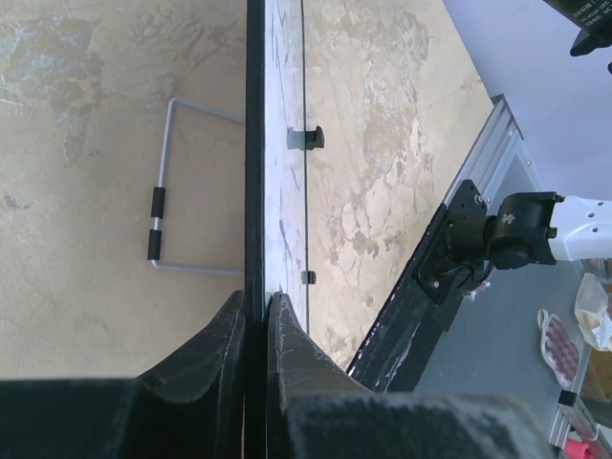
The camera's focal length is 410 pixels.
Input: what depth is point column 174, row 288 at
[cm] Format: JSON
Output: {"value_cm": 36}
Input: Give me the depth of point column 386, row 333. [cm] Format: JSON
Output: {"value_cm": 53}
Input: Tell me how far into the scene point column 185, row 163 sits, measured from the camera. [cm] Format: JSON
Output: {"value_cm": 37}
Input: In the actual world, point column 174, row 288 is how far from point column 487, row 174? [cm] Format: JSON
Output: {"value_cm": 55}
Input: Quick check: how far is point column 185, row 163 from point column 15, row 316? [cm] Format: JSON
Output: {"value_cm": 18}
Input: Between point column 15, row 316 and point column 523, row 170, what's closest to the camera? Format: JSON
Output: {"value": "point column 15, row 316"}
